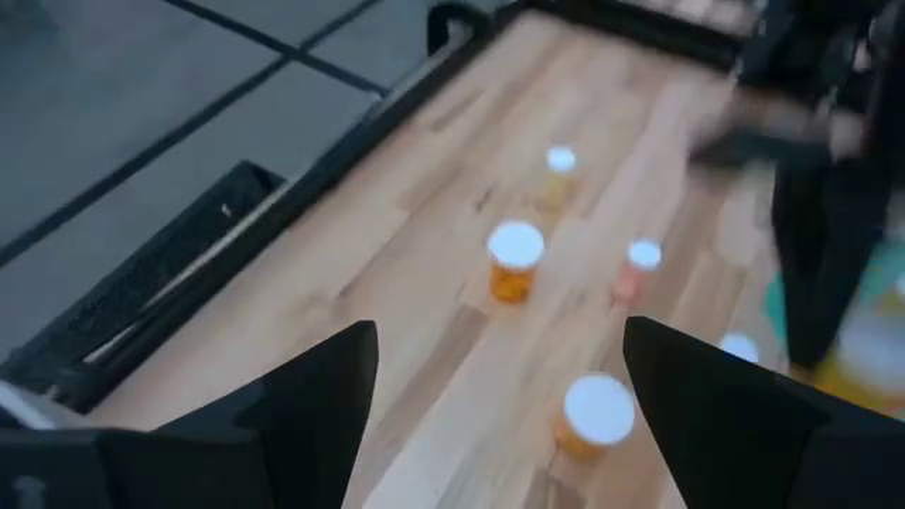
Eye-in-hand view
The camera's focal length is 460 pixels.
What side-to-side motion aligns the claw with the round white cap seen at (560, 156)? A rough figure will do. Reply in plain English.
9 cm right, roughly.
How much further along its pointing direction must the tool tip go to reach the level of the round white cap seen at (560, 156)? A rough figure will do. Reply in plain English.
That'd be 35 cm.
